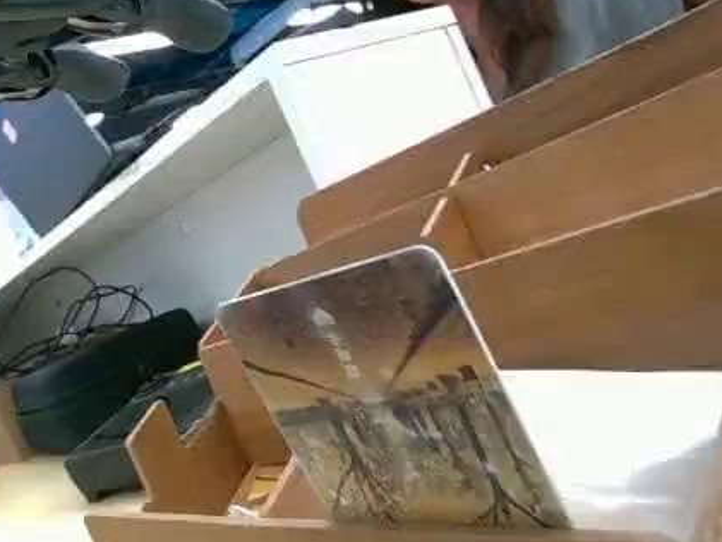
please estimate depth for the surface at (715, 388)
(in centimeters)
~14.9 cm

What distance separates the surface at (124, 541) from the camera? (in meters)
~0.205 m

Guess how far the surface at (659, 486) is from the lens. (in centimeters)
~12.5 cm

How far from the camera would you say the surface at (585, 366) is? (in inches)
~7.1 in

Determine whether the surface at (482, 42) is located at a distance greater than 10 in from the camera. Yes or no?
Yes

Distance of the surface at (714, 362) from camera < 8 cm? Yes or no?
No

